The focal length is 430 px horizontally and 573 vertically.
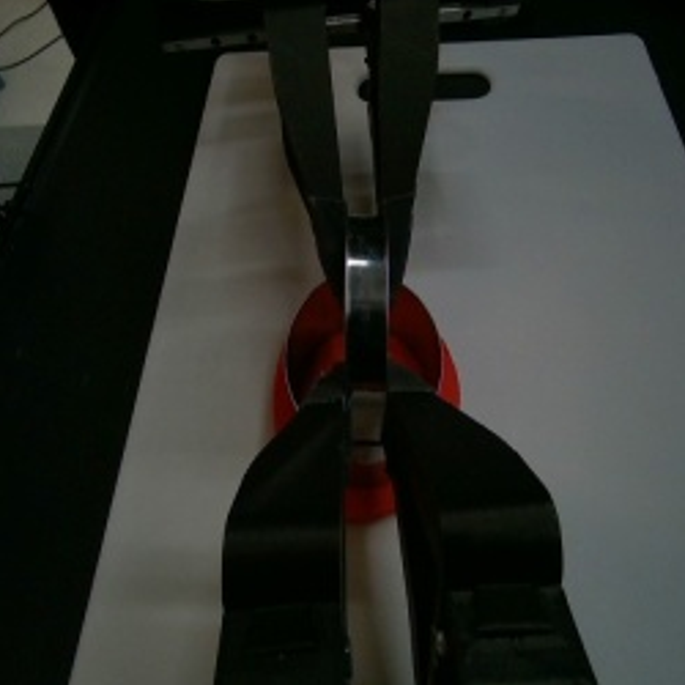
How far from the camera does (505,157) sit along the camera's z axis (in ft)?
0.804

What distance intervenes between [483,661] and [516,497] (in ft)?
0.069

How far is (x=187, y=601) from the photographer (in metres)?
0.164

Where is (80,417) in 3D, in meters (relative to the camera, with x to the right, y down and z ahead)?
(-0.122, 0.026, 0.198)

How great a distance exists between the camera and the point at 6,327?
0.721 feet

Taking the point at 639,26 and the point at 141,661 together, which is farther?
the point at 639,26

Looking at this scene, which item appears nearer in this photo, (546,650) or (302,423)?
(546,650)

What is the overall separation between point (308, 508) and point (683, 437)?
7.14 inches

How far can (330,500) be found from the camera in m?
0.077

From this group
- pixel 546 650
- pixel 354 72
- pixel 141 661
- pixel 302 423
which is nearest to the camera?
pixel 546 650

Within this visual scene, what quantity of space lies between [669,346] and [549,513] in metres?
0.169

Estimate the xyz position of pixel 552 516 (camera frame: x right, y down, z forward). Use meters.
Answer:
(0.035, 0.022, 0.072)

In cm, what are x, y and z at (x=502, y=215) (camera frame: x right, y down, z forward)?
(8.6, -5.1, 22.9)

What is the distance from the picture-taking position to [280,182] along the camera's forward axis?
24.8 cm

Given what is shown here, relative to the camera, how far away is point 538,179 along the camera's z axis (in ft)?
0.779

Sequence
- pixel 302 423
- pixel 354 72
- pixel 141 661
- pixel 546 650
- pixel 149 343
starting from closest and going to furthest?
1. pixel 546 650
2. pixel 302 423
3. pixel 141 661
4. pixel 149 343
5. pixel 354 72

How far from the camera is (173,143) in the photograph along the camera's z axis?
266 mm

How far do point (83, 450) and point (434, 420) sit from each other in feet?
0.546

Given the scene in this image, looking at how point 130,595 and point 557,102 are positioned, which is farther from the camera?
point 557,102

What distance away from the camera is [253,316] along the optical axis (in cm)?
21.3

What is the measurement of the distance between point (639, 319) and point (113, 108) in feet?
1.057

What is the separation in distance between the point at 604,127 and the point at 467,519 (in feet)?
0.827

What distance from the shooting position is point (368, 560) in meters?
0.167
